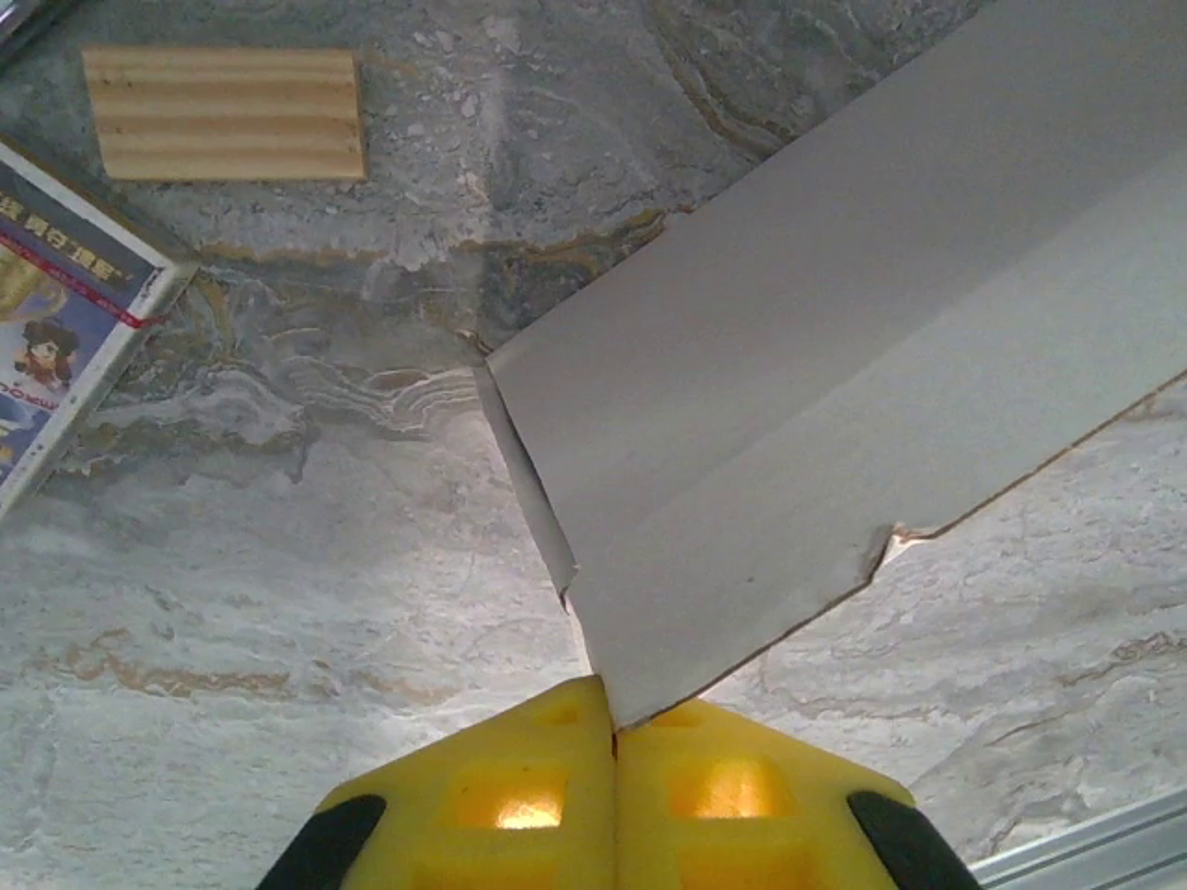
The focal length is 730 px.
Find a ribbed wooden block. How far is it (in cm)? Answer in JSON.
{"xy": [223, 114], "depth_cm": 17.3}
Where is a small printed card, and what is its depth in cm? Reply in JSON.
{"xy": [65, 297], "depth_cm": 17.4}
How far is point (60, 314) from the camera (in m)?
0.17
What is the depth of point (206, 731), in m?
0.23
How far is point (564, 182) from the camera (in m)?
0.21
